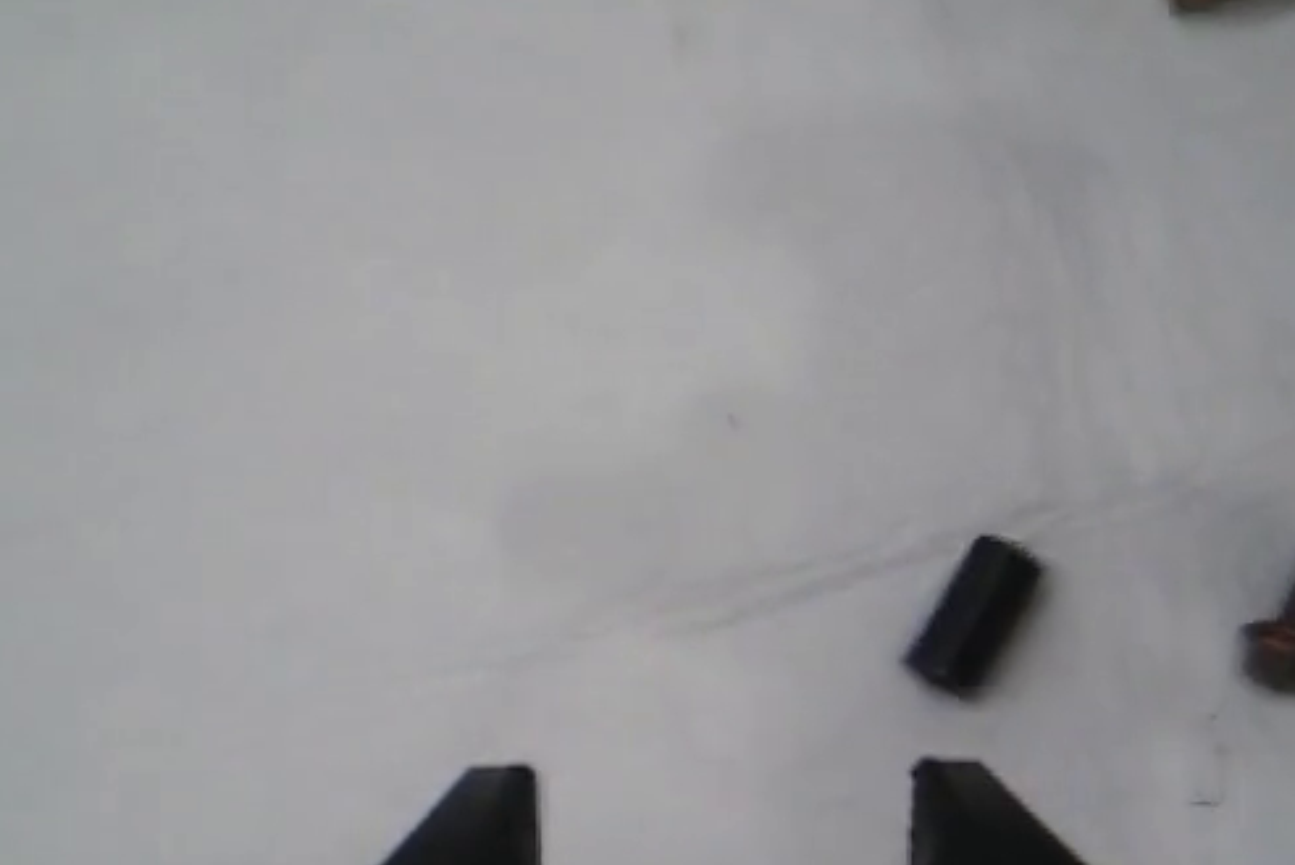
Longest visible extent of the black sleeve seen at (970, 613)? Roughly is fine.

Around 4 centimetres long.

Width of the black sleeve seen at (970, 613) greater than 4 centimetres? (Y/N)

N

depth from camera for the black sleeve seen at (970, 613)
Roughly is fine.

Its depth is about 29 centimetres.

